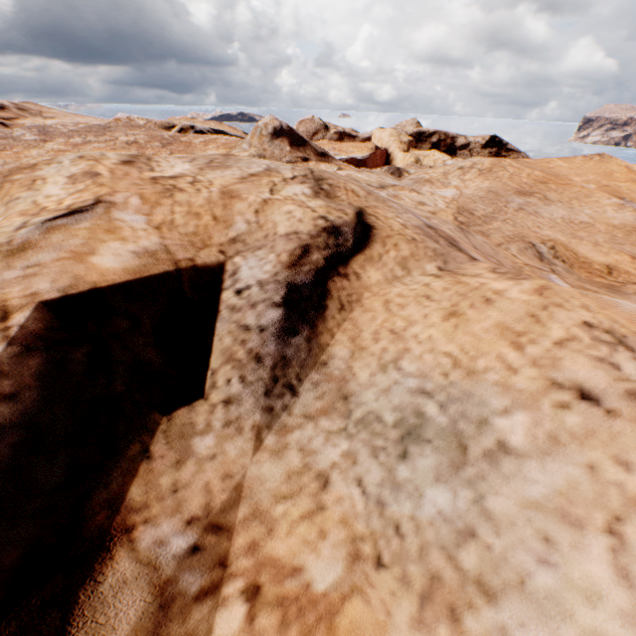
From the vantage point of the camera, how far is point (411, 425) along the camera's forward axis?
11.5 ft

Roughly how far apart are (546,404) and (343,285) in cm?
285

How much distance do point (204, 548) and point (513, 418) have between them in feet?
10.3

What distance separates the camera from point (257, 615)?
2.59 m

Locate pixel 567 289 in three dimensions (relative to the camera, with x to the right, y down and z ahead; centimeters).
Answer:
(309, -35, 393)

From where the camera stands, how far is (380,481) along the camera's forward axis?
327cm

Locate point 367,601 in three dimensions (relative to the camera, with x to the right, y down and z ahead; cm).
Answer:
(41, 238, 267)

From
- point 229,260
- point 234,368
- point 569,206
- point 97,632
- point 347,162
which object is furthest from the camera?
point 347,162

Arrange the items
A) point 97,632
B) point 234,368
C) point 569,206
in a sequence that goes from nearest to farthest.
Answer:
1. point 97,632
2. point 234,368
3. point 569,206

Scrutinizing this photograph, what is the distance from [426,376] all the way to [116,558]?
11.1 ft

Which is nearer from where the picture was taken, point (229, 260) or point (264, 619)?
point (264, 619)

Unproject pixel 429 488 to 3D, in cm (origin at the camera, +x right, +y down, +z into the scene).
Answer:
(107, 164, 305)

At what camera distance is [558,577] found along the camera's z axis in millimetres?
2352

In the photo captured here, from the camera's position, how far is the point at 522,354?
3486 mm

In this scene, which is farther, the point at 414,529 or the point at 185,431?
the point at 185,431

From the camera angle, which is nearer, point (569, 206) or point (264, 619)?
point (264, 619)

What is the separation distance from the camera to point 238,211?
5.54 meters

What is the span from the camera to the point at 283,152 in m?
20.2

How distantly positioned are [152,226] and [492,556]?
5656 mm

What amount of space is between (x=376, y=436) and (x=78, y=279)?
383cm

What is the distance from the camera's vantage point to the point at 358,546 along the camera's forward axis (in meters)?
2.96

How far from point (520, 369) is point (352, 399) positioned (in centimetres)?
188

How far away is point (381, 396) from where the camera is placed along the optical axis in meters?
3.83
